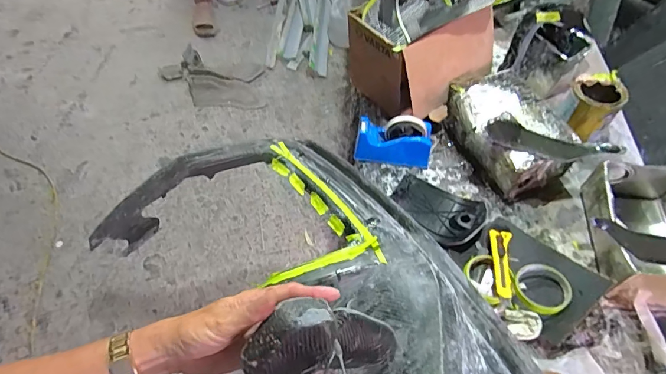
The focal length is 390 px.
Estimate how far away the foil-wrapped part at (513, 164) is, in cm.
84.8
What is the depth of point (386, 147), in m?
0.809
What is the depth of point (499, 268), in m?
0.694
